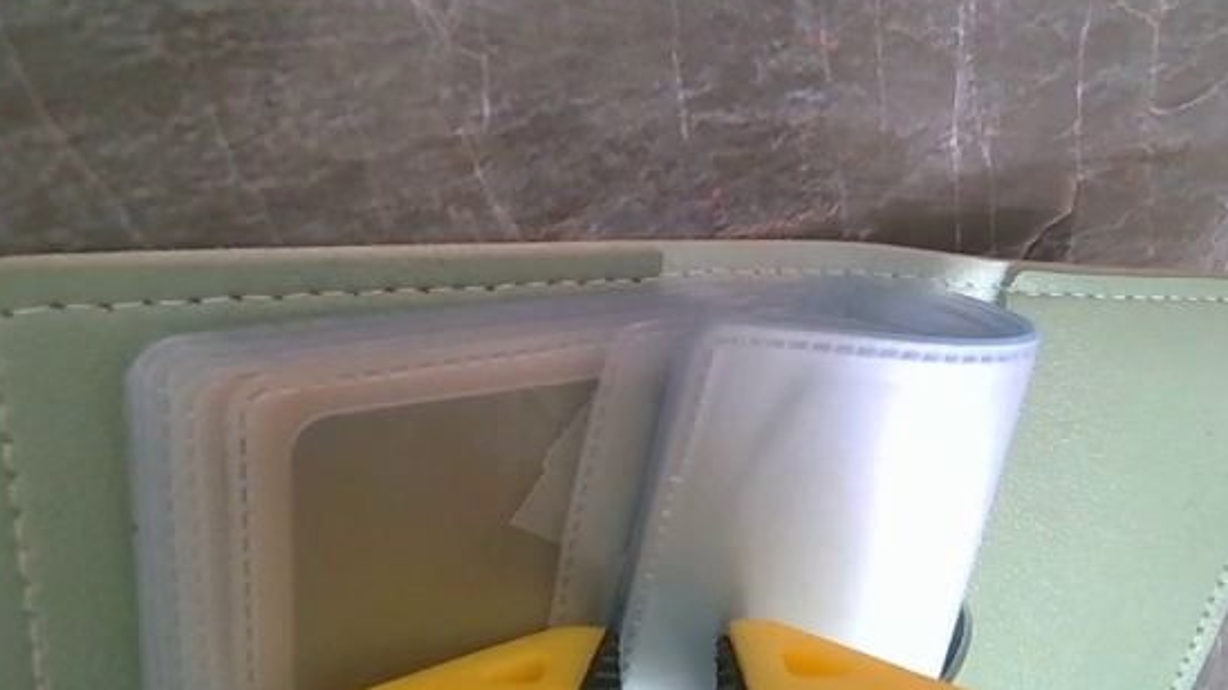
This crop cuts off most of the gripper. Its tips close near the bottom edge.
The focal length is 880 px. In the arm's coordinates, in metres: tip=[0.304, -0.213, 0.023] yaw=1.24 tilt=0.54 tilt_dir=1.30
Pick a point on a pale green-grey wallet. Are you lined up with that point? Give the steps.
Pale green-grey wallet: pixel (1175, 393)
Going straight down, the gripper lands at: (659, 659)
Gap right in the picture ≈ 0.075 m
Gap up in the picture ≈ 0.014 m
Picture right, in the arm's axes = (cos(yaw), sin(yaw)) = (cos(1.24), sin(1.24)) = (0.325, 0.946)
Picture up, in the arm's axes = (-sin(yaw), cos(yaw)) = (-0.946, 0.325)
Move = gap right * picture right + gap up * picture up = 0.075 * (0.325, 0.946) + 0.014 * (-0.946, 0.325) = (0.011, 0.075) m
Target = tip + move = (0.304, -0.213) + (0.011, 0.075) = (0.315, -0.138) m
Distance to move = sqrt(0.011^2 + 0.075^2) = 0.076 m
Lined up (within 0.02 m)? 0.076 >= 0.02, so no
